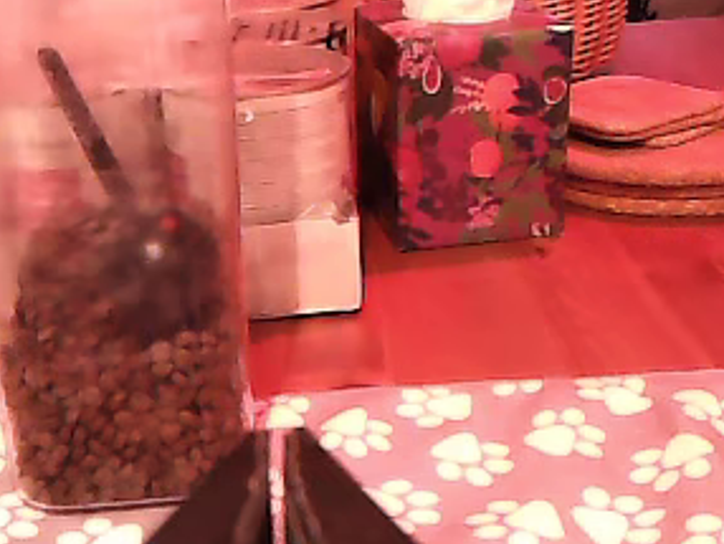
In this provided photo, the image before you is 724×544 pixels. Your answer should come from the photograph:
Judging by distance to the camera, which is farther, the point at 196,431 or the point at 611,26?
the point at 611,26

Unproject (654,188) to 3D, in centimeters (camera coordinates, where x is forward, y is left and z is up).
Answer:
(67.5, -16.5, 4.8)

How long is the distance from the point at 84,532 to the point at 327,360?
15.5cm

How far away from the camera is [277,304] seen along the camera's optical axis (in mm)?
577

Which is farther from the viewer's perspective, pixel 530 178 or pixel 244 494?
pixel 530 178

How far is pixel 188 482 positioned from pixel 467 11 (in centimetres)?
32.5

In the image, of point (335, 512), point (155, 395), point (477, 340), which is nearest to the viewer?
point (335, 512)

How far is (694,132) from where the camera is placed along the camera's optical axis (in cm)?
71.4

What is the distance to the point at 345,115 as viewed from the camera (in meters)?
0.571

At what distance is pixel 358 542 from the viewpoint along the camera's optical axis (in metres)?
0.101

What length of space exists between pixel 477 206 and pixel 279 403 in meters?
0.203

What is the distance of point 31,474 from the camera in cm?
42.1

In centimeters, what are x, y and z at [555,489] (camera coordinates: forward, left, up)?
(43.5, -7.0, -7.9)

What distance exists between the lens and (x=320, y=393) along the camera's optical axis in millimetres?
505

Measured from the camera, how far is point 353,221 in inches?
22.55

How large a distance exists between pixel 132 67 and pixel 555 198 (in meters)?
0.357

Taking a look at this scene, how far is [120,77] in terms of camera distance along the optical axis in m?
0.349

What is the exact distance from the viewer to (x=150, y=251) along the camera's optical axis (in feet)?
1.269

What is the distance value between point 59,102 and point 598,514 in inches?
9.33

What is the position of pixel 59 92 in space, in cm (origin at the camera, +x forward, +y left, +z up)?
(34.5, 9.4, 5.6)

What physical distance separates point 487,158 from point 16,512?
33.0 centimetres

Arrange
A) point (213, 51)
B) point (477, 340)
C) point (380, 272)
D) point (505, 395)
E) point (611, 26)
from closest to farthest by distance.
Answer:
point (213, 51)
point (505, 395)
point (477, 340)
point (380, 272)
point (611, 26)
